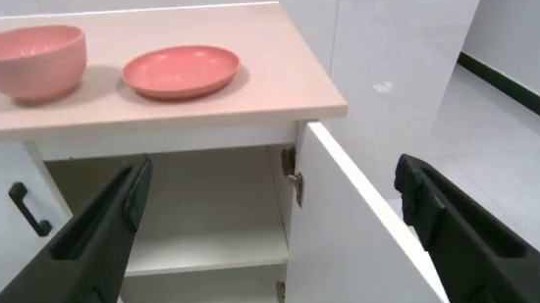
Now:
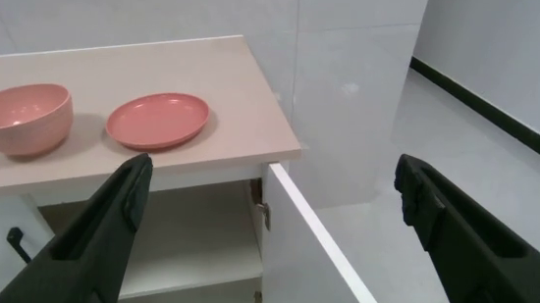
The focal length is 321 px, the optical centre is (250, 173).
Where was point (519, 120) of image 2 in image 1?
out of view
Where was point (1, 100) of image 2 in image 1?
[12, 40]
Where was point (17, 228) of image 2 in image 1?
[20, 184]
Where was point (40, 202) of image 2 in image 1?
[47, 156]
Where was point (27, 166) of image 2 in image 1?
[33, 111]
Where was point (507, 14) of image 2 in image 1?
out of view
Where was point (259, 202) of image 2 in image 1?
[291, 173]
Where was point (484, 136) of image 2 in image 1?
[538, 136]
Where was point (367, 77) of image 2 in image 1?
[414, 58]
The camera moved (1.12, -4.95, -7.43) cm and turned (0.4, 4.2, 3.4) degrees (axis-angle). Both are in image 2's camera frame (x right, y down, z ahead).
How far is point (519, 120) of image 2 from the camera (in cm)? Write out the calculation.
Match in image 1: out of view, so can't triangulate
Depth by eye ≈ 159.4 cm
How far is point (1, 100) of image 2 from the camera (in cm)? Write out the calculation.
Match in image 1: (12, 40)
Lens distortion: small
Without the rotation = (12, 40) rotated by (-0.4, -4.2, -3.4) degrees = (-34, 50)
Parallax in y = 50 - 100 = -50 px
Pixels from centre = 50 - 173 = -123 px
Depth = (focal length * move down - pixels from centre * move ahead) / parallax = (321 * (-4.95) - (-123) * (-7.43)) / (-50) = (-1588.95 - 913.89) / (-50) = -2502.84 / (-50) = 50.1 cm
